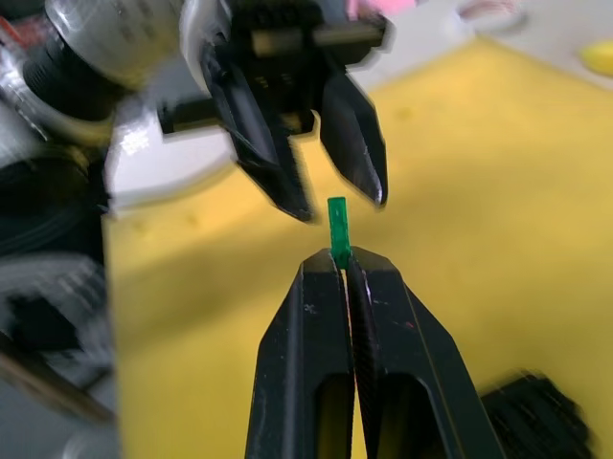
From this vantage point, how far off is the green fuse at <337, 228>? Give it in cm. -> Approximately 9.3 cm.
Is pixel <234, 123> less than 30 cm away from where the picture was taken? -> Yep.
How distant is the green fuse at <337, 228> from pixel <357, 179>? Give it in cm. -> Approximately 4.9 cm.
